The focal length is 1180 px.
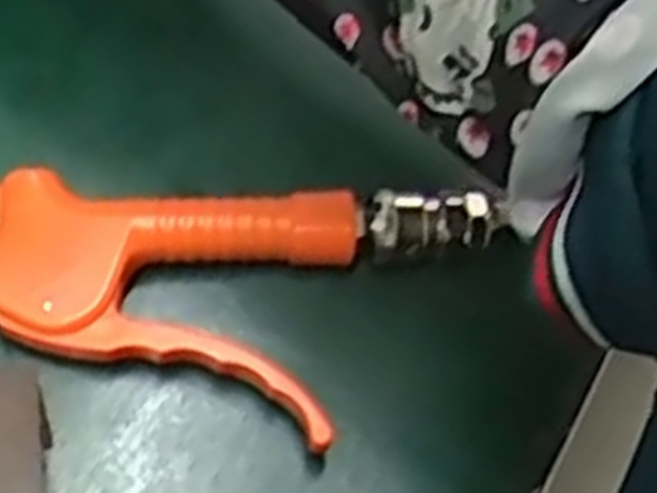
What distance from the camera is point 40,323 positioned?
0.34 metres

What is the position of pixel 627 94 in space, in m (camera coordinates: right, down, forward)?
(0.053, -0.028, 0.232)

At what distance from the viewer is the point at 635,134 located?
0.23m

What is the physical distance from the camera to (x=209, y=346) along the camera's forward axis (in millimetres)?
349

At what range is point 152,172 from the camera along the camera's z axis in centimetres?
39.3

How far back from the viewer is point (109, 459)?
0.35m

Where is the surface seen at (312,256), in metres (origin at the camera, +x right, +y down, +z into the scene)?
(-0.006, 0.003, 0.371)

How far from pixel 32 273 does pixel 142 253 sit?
34 millimetres

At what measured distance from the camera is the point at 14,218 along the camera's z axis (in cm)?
36.0

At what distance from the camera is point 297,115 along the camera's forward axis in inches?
16.05

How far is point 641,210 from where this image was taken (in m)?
0.24

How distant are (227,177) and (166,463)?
0.10 m

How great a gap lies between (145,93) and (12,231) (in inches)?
2.82

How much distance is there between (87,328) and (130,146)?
7.4cm

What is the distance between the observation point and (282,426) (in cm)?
36.2

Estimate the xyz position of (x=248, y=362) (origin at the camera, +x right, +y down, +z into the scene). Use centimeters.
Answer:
(-2.4, 3.4, 34.8)
